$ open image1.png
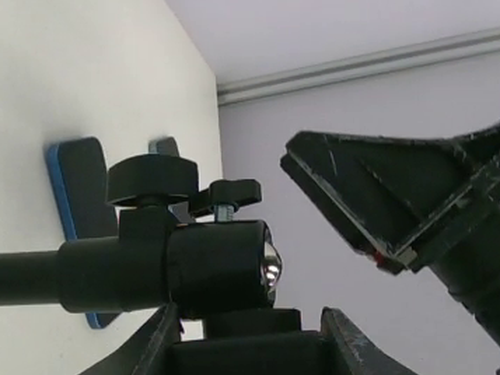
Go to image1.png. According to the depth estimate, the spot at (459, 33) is 84.0 cm from the camera.
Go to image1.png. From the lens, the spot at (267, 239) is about 14.6 cm away.
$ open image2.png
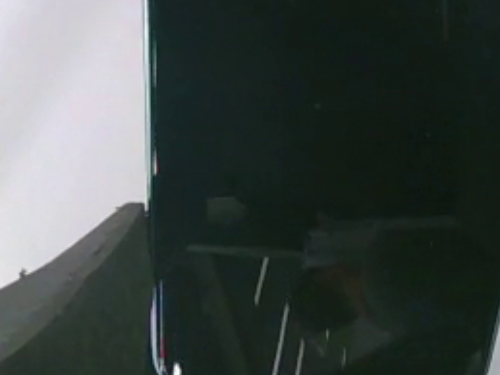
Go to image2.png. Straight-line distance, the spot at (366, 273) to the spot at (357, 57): 4.1 cm.
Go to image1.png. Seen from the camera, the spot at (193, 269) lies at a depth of 13.9 cm.
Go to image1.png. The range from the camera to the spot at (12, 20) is 39.6 cm.
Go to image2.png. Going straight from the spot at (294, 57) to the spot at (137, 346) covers 5.1 cm.
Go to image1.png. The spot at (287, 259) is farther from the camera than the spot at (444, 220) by 54.8 cm.
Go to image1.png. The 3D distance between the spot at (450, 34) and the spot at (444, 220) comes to 63.5 cm.
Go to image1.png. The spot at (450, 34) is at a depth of 84.2 cm.
